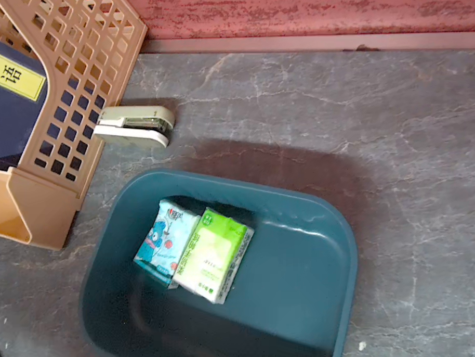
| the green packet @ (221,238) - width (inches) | 2.1 |
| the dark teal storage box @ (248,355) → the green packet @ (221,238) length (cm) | 10.4 |
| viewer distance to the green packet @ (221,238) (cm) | 33.6 |
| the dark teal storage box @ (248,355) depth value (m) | 0.323 |
